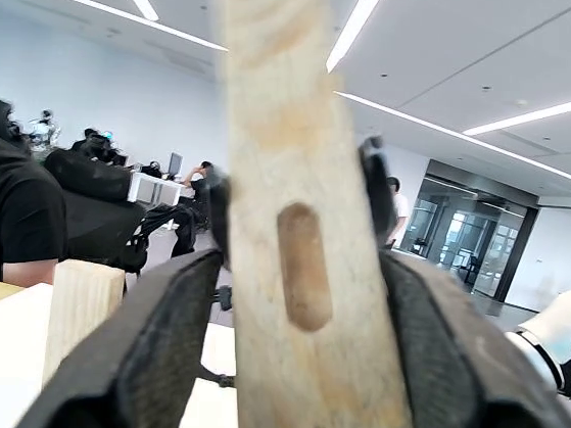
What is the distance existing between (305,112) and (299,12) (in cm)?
4.2

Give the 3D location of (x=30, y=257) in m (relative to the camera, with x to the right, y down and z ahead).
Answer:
(-0.604, 0.104, 0.736)

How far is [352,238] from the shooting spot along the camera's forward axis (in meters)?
0.08

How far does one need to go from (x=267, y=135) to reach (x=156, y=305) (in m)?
0.06

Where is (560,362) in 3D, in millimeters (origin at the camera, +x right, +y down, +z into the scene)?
(266, 143, 287)

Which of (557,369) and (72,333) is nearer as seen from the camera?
(72,333)

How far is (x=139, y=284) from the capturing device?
0.231 ft

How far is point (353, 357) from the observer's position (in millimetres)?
70

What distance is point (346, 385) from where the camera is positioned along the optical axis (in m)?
0.07

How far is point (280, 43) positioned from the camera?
0.352ft

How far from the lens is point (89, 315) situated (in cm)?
20.4

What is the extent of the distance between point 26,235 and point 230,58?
0.87 m

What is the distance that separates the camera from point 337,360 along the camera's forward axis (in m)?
0.07

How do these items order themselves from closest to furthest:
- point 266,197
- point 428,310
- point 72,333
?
point 428,310, point 266,197, point 72,333

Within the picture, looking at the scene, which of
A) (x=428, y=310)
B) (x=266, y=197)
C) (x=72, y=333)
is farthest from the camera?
(x=72, y=333)

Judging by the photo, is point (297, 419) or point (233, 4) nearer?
point (297, 419)

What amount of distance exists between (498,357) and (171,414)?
0.07 m

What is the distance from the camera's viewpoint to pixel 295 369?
7.1 centimetres

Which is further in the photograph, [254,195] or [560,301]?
[560,301]

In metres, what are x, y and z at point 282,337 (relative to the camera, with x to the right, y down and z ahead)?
(-0.001, 0.030, 0.074)

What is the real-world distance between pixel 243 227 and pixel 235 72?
0.06m

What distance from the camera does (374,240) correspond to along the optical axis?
8.1 cm

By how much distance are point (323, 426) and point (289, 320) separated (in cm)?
2.4
